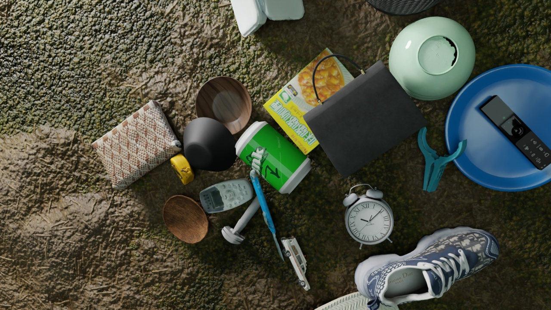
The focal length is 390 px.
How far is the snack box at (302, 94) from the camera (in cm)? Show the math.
Opposite edges: (283, 131), (349, 72)
Real size across the line of sight ≈ 17.2 cm
Apparent size = sqrt((349 - 283)^2 + (131 - 72)^2) = 89 px
Depth = focal length * real size / apparent size = 390 * 17.2 / 89 = 75.4 cm
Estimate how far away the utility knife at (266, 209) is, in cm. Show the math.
Opposite edges: (252, 169), (282, 260)
Real size across the line of sight ≈ 19.4 cm
Apparent size = sqrt((282 - 252)^2 + (260 - 169)^2) = 96 px
Depth = focal length * real size / apparent size = 390 * 19.4 / 96 = 78.8 cm
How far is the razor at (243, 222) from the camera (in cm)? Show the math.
Opposite edges: (225, 238), (260, 205)
Real size across the line of sight ≈ 10.0 cm
Apparent size = sqrt((260 - 225)^2 + (238 - 205)^2) = 48 px
Depth = focal length * real size / apparent size = 390 * 10.0 / 48 = 81.2 cm
